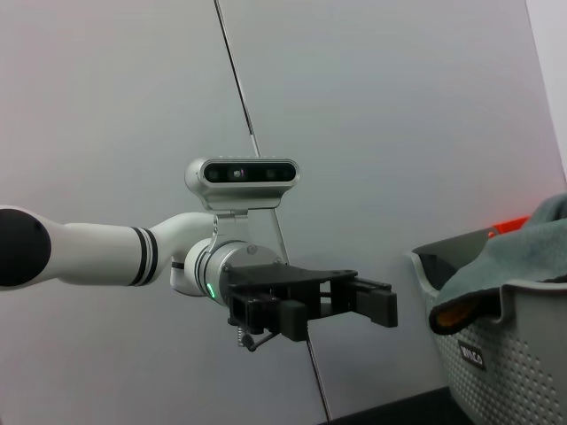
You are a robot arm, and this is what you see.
the spot at pixel (319, 174) depth value (cm) ... 71
measured depth of the spot at pixel (324, 173) (cm) ... 71
viewer distance to the spot at pixel (372, 271) (cm) ... 72
Euclidean the spot at pixel (372, 271)–the spot at pixel (319, 174) (cm) ... 15
the spot at pixel (42, 135) observed depth (cm) ... 66
3D distance between the spot at pixel (164, 105) and the spot at pixel (42, 135) (cm) ... 15
camera range to the spot at pixel (164, 105) (cm) ... 68
the spot at pixel (499, 19) observed depth (cm) ... 73
